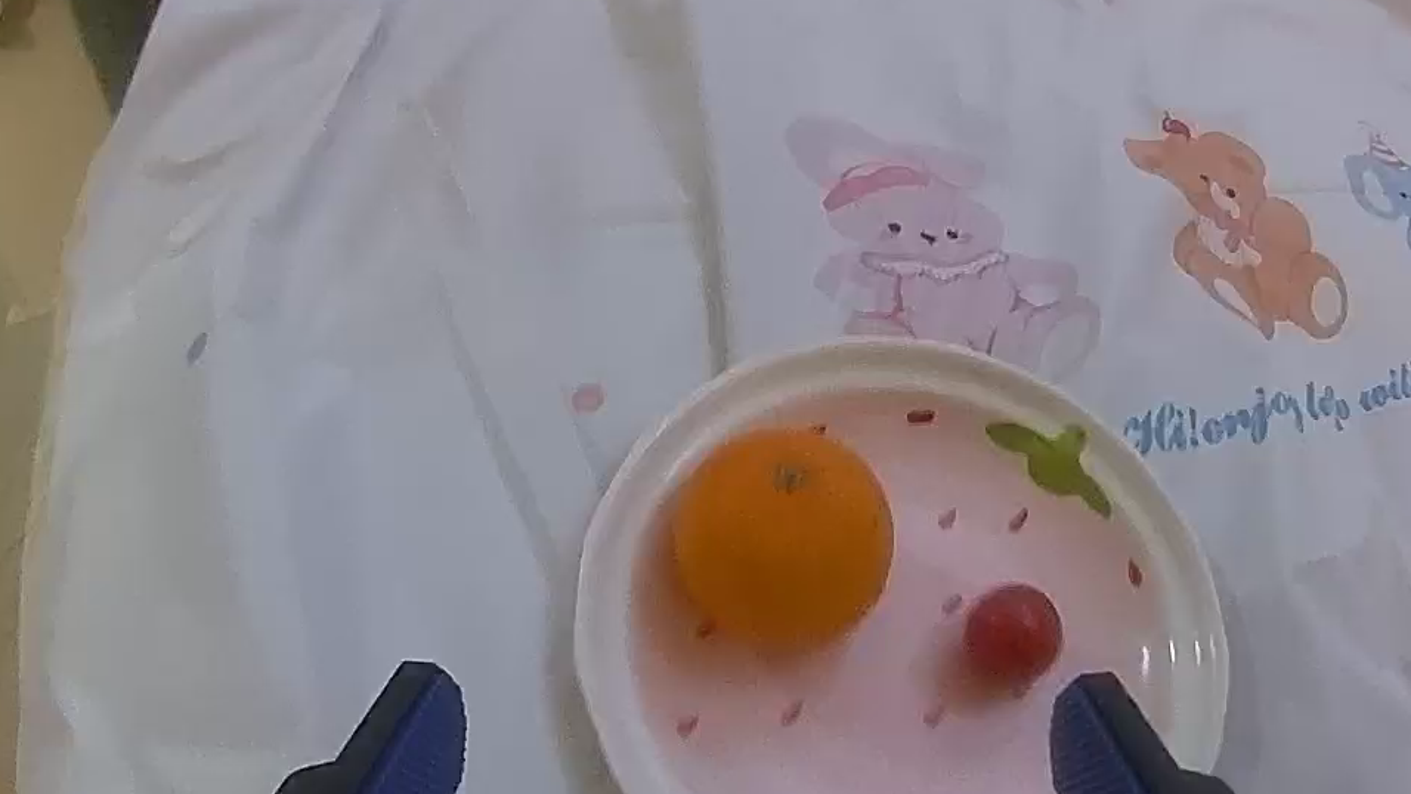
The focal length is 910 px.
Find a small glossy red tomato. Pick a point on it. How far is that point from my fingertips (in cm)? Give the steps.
Where the fingertips would meet: at (753, 680), depth: about 13.1 cm
Small glossy red tomato: at (1015, 624), depth: about 25.7 cm
Forward = object depth - fingertip depth = 25.7 - 13.1 = 12.6 cm
Right of the fingertips: about 7.7 cm
Down from the fingertips: about 1.9 cm
Distance = sqrt(forward^2 + right^2 + down^2) = sqrt(12.6^2 + 7.7^2 + 1.9^2) = 14.9 cm
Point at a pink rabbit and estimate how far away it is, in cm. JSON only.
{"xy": [925, 269], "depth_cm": 35.5}
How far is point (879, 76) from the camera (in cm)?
42.2
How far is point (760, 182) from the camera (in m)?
0.368
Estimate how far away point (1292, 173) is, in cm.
41.5
